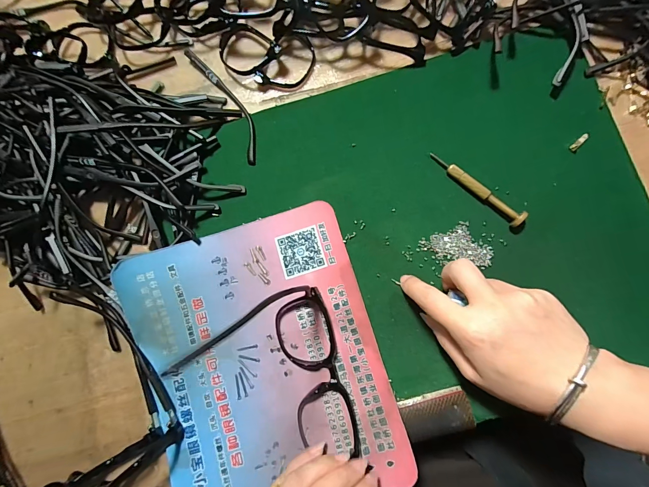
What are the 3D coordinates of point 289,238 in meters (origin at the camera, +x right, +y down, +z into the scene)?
(-0.031, -0.005, 0.279)

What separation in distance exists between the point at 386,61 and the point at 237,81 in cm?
14.7

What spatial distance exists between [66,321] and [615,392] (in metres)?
0.42

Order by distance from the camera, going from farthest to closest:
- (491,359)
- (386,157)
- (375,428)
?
1. (386,157)
2. (375,428)
3. (491,359)

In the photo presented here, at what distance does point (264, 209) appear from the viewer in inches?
11.26

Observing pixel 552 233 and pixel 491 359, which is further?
pixel 552 233

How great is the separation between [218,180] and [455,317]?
0.767 feet

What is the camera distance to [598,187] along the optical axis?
26.5 centimetres

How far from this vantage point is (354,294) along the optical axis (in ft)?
0.88

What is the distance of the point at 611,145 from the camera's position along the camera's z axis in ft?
0.89

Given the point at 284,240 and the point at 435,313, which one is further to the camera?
the point at 284,240

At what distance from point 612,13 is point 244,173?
353mm

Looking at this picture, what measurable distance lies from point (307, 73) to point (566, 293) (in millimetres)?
301

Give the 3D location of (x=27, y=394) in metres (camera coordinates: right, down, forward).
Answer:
(-0.264, 0.134, 0.277)

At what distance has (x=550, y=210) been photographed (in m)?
0.27

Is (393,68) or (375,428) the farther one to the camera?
(393,68)

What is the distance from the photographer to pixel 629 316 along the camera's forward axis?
0.25 metres

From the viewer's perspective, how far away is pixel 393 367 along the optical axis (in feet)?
0.85

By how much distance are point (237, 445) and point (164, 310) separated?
131 millimetres

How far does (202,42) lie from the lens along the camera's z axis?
0.32 metres

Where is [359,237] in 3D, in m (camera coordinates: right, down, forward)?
(0.031, -0.005, 0.276)

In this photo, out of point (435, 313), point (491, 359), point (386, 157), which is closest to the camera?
point (491, 359)

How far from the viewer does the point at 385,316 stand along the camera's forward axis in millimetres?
267
